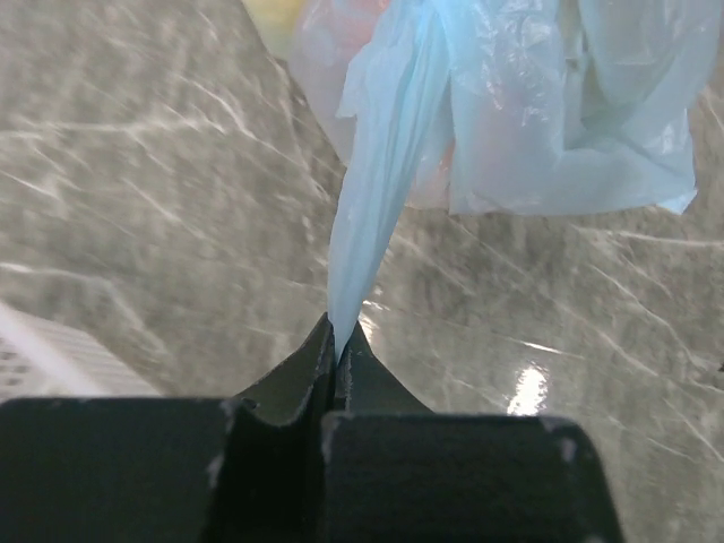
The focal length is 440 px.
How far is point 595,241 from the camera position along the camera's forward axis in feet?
0.88

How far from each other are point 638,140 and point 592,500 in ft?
0.67

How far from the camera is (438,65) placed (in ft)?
0.45

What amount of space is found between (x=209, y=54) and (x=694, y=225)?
0.33m

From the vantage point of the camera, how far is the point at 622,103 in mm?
176

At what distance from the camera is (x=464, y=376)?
27.4 centimetres

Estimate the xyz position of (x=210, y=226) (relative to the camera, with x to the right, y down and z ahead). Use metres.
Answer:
(-0.102, -0.033, 0.302)

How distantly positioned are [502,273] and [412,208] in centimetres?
6.9

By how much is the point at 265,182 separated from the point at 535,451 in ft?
0.94

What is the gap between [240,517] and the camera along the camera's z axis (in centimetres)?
4.0

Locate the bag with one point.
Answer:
(543, 113)

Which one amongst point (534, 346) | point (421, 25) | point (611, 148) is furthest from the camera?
point (534, 346)

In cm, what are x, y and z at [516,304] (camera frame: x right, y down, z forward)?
(9.6, 1.9, 27.2)

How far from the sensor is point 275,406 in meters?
0.08

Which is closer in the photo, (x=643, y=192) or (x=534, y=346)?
(x=643, y=192)

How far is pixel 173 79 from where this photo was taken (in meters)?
0.31

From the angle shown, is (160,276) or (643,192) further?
(160,276)

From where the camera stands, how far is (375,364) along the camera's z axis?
0.10 metres
